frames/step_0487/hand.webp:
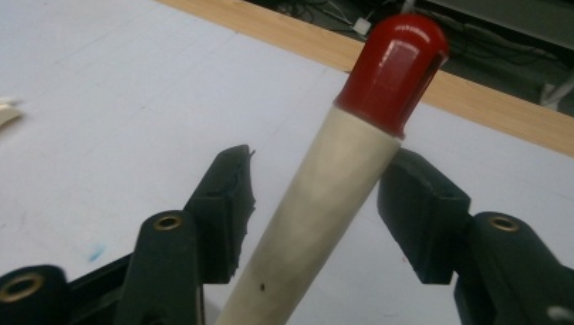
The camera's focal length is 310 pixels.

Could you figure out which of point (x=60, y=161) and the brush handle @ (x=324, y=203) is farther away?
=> Point (x=60, y=161) is farther.
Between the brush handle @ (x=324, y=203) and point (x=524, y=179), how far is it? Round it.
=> My estimate is 26 centimeters.
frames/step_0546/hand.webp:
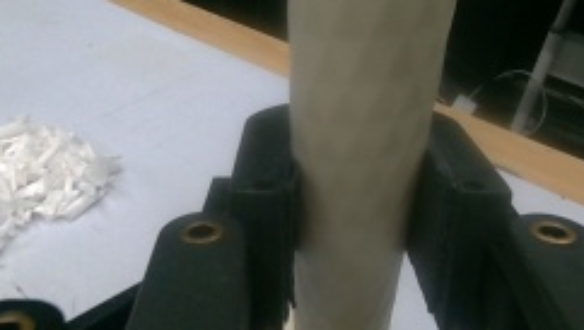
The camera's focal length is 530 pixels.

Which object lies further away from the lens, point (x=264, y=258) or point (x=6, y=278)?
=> The more distant is point (x=6, y=278).
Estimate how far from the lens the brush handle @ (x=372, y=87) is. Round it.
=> The camera is 7 centimeters from the brush handle @ (x=372, y=87).
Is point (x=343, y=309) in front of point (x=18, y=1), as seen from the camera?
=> Yes.
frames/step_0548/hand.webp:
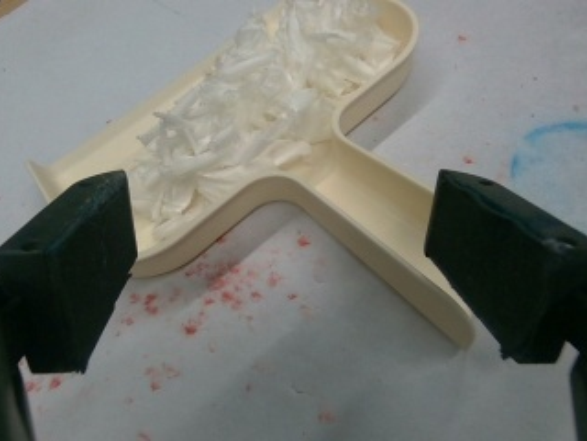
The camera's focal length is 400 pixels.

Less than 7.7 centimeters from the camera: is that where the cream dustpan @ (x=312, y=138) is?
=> No.
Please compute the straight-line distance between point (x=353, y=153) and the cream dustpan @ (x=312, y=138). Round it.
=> My estimate is 2 centimeters.
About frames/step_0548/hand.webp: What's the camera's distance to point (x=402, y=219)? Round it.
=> I'd estimate 15 centimeters.
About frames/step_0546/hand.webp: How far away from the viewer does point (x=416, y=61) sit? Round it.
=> It's 7 centimeters away.
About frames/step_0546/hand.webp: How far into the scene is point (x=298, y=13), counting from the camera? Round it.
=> 7 centimeters or so.
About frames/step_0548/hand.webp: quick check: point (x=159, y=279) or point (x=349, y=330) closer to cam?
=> Looks like point (x=349, y=330).
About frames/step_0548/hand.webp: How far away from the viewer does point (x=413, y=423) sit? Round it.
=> I'd estimate 11 centimeters.
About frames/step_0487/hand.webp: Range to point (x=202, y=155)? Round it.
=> About 26 centimeters.
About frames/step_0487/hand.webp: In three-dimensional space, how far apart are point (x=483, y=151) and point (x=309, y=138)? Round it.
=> ~16 centimeters
